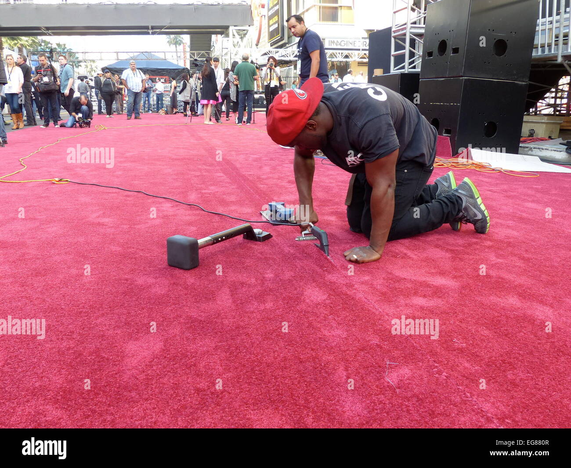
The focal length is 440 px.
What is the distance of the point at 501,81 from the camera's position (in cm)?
579

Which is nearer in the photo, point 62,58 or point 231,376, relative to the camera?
point 231,376

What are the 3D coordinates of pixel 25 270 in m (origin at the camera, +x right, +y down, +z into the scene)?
(-1.33, 0.19, 2.26)

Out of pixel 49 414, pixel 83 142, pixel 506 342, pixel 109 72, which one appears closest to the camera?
pixel 49 414

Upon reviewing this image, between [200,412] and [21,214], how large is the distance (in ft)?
8.82

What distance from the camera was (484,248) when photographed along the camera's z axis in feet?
8.59

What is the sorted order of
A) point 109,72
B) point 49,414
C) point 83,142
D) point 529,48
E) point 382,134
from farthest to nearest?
point 109,72 > point 83,142 > point 529,48 > point 382,134 > point 49,414

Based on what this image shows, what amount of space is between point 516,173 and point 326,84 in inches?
135

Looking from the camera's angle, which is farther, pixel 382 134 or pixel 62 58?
pixel 62 58

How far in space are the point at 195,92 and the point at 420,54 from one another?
373 inches

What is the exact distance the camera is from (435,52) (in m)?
6.27

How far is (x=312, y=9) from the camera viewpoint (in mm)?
23797

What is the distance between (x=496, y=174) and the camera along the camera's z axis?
4.98 meters

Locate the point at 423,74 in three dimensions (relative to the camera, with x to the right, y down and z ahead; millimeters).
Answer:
(2039, -2355, 6551)

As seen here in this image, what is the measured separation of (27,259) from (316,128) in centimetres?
170

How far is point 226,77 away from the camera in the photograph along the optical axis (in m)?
13.3

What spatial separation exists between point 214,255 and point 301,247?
1.69ft

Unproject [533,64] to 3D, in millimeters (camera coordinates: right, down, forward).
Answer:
(4175, -2860, 7461)

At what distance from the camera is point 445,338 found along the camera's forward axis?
1674 millimetres

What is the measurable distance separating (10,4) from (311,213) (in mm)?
25293

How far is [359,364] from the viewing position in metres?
1.51

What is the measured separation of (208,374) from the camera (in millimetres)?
1446

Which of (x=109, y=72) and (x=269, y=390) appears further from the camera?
(x=109, y=72)
